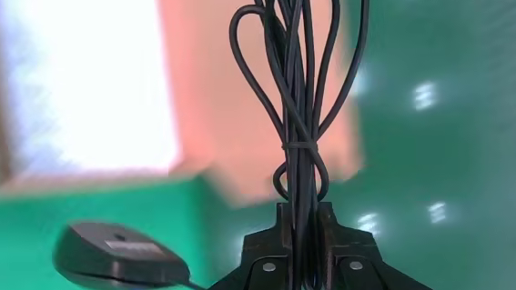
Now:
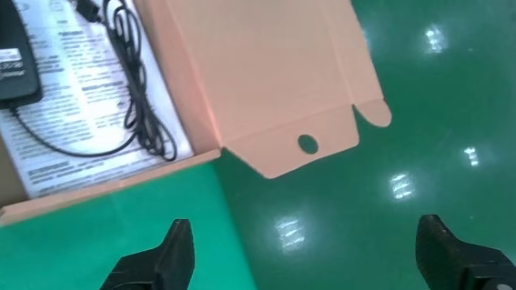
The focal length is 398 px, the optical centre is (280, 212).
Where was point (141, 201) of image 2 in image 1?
[148, 213]
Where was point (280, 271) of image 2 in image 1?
out of view
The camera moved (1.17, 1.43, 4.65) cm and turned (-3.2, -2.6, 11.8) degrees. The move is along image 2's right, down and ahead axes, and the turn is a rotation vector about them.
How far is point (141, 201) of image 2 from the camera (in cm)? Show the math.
In image 1: (148, 213)
Lens distortion: small
With the camera's turn undone = (148, 213) rotated by (3.2, 2.6, -11.8) degrees = (168, 216)
Shift in x = 168 - 141 = 27 px
Pixels from centre = 168 - 280 = -112 px
Depth = (focal length * move right - pixels from centre * move ahead) / shift = (398 * 1.17 - (-112) * 4.65) / 27 = (465.66 - (-520.8)) / 27 = 986.46 / 27 = 36.5 cm
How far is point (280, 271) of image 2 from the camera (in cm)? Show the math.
In image 1: out of view, so can't triangulate
Depth by eye: about 45.3 cm
